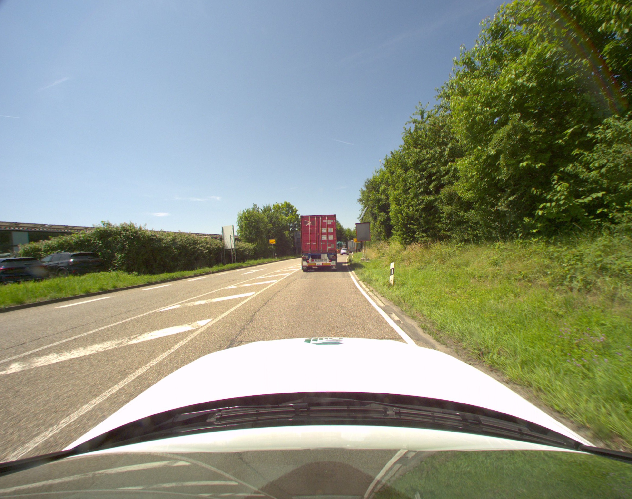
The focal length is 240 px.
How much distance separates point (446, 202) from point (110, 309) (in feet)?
43.3

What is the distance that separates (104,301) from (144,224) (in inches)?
384

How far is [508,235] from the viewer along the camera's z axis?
8.00 meters

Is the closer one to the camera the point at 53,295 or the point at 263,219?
the point at 53,295

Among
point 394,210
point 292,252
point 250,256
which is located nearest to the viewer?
point 394,210

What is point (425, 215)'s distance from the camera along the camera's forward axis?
1407cm

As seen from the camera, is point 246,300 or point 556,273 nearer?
point 556,273

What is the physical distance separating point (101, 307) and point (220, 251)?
17.3 m

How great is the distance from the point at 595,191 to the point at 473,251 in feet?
12.7

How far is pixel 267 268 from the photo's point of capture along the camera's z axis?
1972cm

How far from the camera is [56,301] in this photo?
7.90 metres

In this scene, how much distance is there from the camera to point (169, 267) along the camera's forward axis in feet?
53.7

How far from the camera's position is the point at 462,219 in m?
10.5

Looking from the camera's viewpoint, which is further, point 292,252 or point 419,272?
point 292,252

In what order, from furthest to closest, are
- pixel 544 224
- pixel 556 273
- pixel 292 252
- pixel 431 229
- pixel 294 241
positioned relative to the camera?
pixel 294 241 > pixel 292 252 > pixel 431 229 > pixel 544 224 > pixel 556 273

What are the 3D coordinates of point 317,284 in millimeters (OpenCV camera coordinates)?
(-119, 1533, 10088)

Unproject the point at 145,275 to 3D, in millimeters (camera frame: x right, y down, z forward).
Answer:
(-10105, 1550, 13698)

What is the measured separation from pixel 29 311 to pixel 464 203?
15.1 m

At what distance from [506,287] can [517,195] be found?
331 centimetres

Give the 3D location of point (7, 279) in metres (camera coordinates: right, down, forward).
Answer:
(-13.12, 1.31, 9.91)

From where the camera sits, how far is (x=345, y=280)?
1127cm

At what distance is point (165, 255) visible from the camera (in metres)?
16.1

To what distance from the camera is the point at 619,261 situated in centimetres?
398
